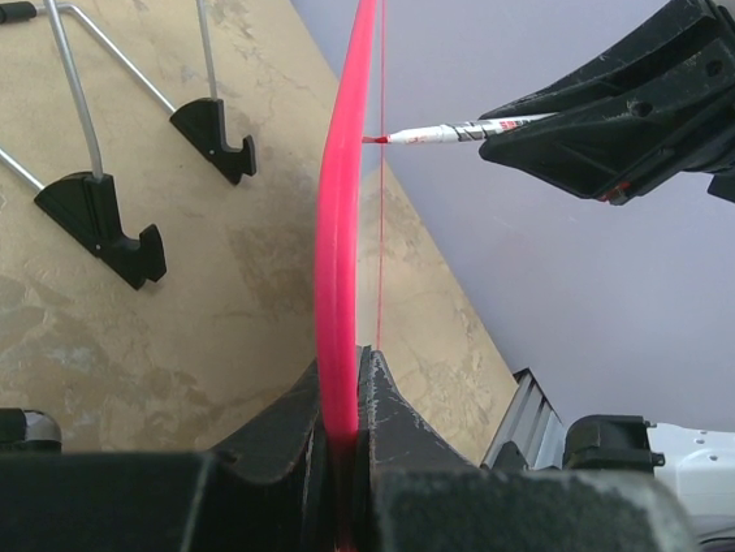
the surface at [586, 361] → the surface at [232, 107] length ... 557 millimetres
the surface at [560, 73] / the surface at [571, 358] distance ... 382 millimetres
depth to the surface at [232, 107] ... 479 millimetres
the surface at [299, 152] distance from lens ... 539 millimetres
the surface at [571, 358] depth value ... 703 millimetres
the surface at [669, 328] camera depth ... 642 millimetres
